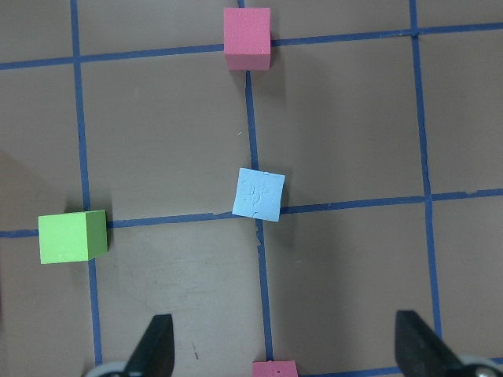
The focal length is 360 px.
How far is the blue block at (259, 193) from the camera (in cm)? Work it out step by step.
True size ≈ 5.7 cm
Edge pixels: (255, 217), (263, 172)
Size in the image = √((263 - 255)² + (217 - 172)²) = 46 px
Distance from the camera = focal length × true size / size in the image = 360 × 5.7 / 46 = 44.6 cm
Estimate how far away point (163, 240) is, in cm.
51.2
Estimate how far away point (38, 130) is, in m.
0.51
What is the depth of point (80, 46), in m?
0.52
